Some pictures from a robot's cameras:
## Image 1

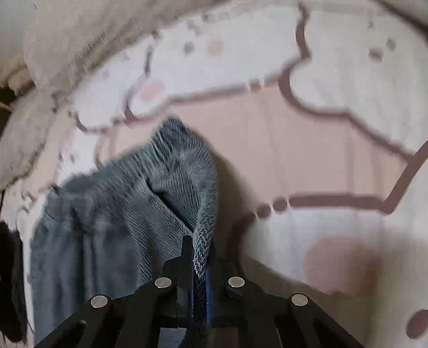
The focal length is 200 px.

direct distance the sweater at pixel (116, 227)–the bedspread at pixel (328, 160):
198 mm
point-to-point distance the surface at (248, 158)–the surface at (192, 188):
50 mm
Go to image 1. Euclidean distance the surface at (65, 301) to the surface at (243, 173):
261 mm
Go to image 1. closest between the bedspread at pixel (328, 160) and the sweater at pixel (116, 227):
the bedspread
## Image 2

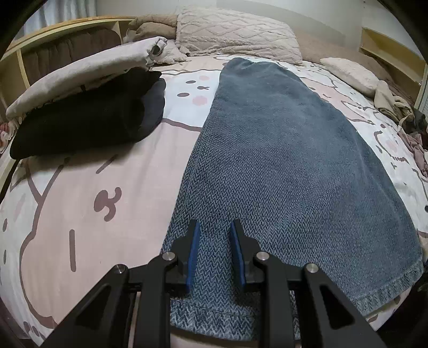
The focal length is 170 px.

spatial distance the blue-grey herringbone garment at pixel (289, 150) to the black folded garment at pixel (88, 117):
249 mm
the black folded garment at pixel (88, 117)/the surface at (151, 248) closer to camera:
the surface at (151, 248)
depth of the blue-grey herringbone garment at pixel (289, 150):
186 mm
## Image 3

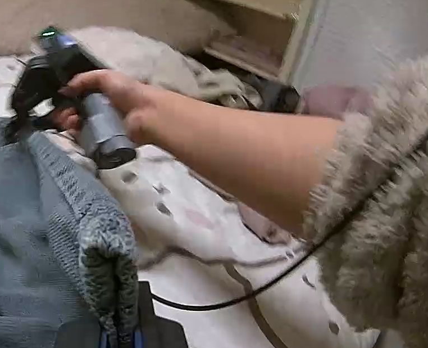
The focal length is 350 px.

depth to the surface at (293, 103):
754 mm
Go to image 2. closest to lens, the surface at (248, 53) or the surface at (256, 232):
the surface at (256, 232)
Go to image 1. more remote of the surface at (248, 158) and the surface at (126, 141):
the surface at (126, 141)
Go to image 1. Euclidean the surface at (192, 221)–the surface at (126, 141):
148 mm
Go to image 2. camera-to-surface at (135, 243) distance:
105 mm
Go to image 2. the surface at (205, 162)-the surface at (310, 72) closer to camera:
the surface at (205, 162)
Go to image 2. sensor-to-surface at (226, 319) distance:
82 mm
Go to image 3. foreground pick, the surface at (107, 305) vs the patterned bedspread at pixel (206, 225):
the surface at (107, 305)
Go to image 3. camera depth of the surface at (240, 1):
1373 mm
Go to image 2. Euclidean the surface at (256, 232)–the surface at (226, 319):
73 mm
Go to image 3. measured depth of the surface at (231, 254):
428 mm
